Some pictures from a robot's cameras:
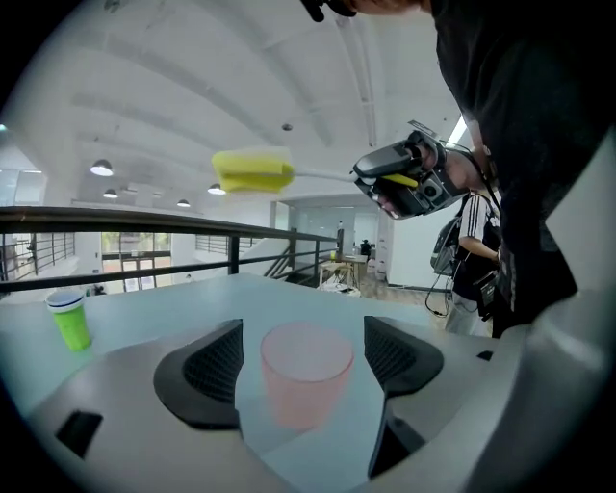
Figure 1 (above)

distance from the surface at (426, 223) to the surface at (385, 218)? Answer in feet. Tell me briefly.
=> Around 4.7 ft, point to point.
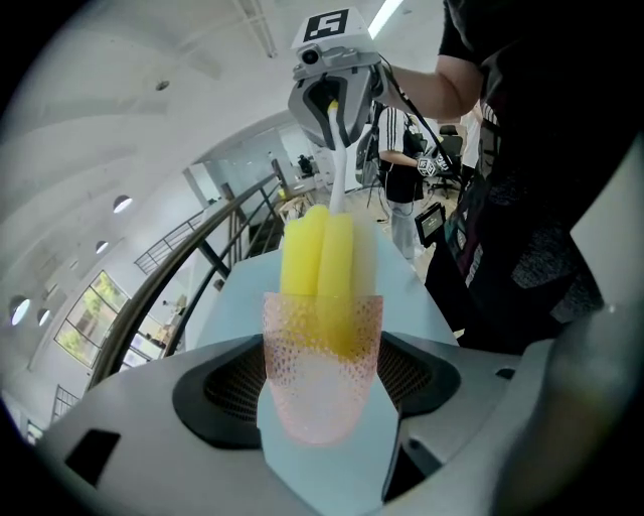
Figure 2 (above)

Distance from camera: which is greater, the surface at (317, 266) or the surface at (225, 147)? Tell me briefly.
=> The surface at (225, 147) is further away.
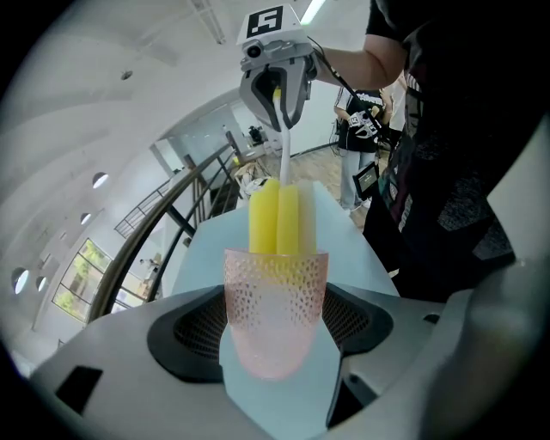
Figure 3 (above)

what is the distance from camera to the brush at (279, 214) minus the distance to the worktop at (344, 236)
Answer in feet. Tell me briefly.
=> Depth difference is -1.1 ft.
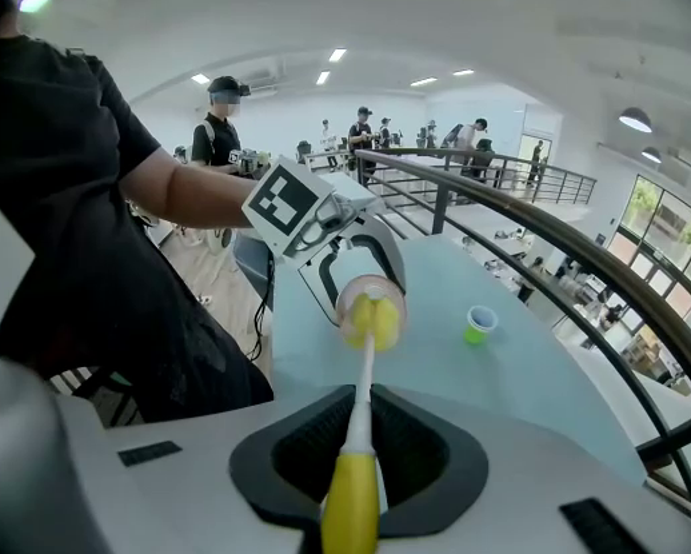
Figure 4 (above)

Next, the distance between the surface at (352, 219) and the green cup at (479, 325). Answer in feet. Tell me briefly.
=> Best guess: 1.5 ft.
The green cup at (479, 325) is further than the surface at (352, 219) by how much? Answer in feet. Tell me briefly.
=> Around 0.8 ft deeper.
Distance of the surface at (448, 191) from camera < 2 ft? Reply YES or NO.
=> NO.
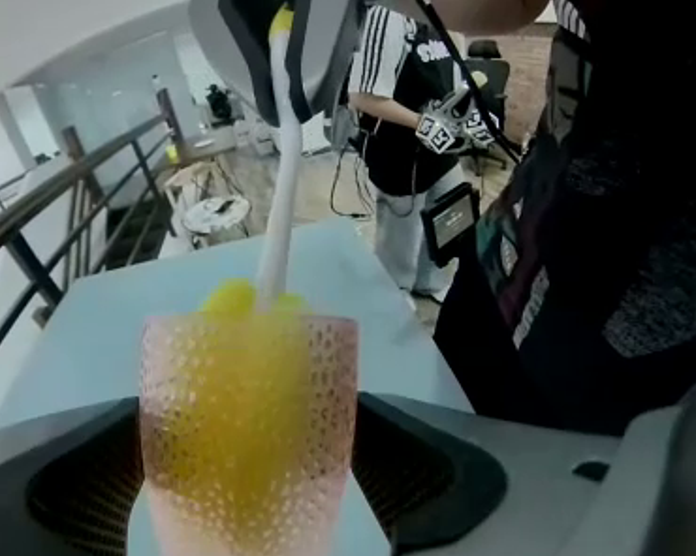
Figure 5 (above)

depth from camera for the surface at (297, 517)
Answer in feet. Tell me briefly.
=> Its depth is about 0.2 ft.
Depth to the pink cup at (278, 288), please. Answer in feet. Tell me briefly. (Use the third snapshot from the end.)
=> I'd estimate 0.2 ft.
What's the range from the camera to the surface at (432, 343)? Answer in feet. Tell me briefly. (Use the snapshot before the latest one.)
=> The surface at (432, 343) sits about 1.6 ft away.
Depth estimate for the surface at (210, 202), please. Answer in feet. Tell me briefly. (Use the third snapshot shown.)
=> Roughly 11.4 ft from the viewpoint.
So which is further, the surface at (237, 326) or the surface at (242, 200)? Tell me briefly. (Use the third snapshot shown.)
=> Looks like the surface at (242, 200).
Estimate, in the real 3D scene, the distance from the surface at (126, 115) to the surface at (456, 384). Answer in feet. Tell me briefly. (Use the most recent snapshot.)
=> Just about 17.6 ft.
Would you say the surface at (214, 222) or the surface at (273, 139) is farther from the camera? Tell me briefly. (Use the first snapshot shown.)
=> The surface at (273, 139) is farther.
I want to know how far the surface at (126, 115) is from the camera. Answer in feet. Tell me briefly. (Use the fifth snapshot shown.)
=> It's about 10.5 ft away.
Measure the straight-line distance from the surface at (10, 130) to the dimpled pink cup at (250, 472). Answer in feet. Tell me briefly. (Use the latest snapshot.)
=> About 16.6 ft, straight-line.
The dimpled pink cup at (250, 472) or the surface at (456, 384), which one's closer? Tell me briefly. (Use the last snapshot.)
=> The dimpled pink cup at (250, 472), I think.
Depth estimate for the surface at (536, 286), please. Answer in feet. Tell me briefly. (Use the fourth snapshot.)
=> Maybe 1.9 ft.
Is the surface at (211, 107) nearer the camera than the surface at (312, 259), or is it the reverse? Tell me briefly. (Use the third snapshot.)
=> That would be the surface at (312, 259).
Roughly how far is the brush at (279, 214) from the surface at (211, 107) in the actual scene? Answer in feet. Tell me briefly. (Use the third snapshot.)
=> Roughly 15.6 ft.
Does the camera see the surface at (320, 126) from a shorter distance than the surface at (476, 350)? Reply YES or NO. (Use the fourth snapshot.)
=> NO.
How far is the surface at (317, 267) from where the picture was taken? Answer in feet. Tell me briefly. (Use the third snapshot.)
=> 0.2 ft.
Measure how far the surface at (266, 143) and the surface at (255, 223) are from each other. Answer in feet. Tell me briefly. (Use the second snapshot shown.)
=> Just about 8.1 ft.
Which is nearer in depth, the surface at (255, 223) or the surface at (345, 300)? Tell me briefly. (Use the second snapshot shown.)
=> The surface at (345, 300) is closest.
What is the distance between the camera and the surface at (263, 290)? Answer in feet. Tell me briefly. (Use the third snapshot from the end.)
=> Close to 0.2 ft.
